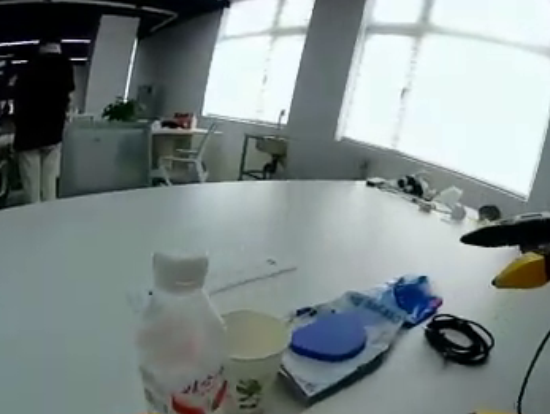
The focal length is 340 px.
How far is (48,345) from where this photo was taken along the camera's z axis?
297 millimetres

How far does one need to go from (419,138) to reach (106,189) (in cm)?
223.1

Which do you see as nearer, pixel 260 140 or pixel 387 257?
pixel 387 257

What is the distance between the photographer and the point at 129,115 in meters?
3.313

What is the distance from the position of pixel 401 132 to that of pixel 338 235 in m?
2.111

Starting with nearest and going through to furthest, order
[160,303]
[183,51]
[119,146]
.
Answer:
[160,303] → [119,146] → [183,51]

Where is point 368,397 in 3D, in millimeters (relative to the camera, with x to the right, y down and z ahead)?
(95, 197, 298)

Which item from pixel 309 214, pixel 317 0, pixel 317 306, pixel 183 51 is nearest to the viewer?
pixel 317 306

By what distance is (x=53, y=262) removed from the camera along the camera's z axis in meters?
0.476

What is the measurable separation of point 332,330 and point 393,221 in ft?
2.370

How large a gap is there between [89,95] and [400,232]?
5.539 meters

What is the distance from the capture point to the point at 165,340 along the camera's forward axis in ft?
0.560

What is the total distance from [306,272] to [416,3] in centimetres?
288.1

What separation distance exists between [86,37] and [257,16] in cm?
322.5

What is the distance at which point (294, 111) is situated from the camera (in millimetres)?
3375

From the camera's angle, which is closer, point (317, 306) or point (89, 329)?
point (89, 329)

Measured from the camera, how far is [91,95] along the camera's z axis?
15.611ft

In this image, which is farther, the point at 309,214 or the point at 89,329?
the point at 309,214

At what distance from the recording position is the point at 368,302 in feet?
1.471

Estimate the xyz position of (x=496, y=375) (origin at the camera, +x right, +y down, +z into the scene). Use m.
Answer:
(0.301, 0.219, 0.338)

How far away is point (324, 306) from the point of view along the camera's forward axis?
45.2cm

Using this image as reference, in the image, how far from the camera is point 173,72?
522.8 cm

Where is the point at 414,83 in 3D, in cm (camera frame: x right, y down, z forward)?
(109.2, -106.9, 246.7)
